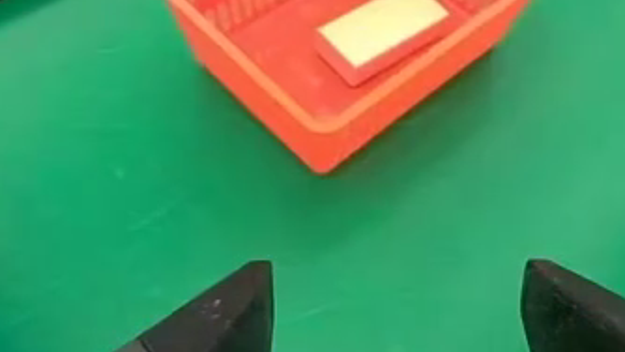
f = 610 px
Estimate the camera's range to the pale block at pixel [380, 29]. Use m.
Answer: 0.286 m
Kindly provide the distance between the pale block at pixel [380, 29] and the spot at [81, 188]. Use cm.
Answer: 15.2 cm
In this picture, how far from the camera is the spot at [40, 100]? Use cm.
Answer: 28.3 cm
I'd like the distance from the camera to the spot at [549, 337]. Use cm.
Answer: 9.3 cm
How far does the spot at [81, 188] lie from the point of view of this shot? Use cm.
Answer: 26.1 cm
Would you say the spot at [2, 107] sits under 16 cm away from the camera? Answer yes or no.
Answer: no
